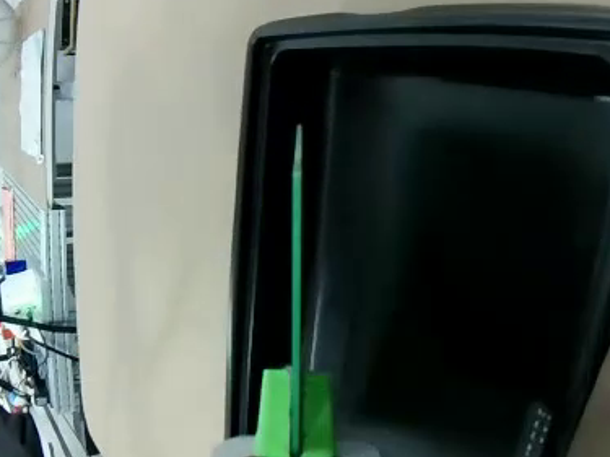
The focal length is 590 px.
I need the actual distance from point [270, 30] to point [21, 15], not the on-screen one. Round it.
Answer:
Somewhere around 168 cm.
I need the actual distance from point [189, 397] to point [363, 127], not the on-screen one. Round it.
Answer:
Somewhere around 21 cm.
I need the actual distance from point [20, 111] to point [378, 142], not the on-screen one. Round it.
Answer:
Somewhere around 165 cm.
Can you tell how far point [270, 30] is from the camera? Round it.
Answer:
The depth is 18 cm.
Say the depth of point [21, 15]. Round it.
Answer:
Estimated at 152 cm.
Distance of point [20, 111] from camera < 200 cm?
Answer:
yes
